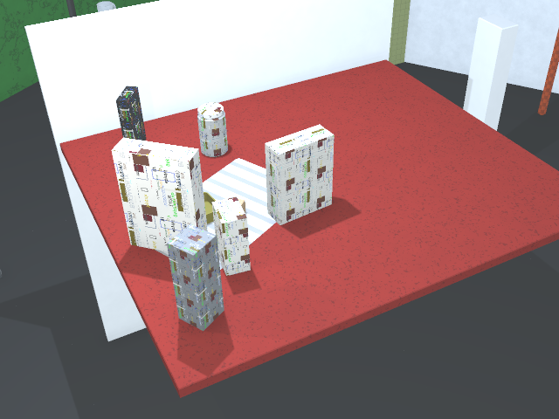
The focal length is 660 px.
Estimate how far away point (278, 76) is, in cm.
233.7
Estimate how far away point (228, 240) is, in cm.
152.4
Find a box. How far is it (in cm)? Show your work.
Pixel: (231, 236)
Edge pixels: (227, 199), (236, 272)
Apparent span = √((236 − 227)² + (272 − 199)²) = 74 px
Physical span ≈ 17.9 cm
Distance from the camera = focal length × physical span ÷ apparent span = 660 × 17.9 ÷ 74 = 159.6 cm
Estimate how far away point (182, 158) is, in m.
1.478
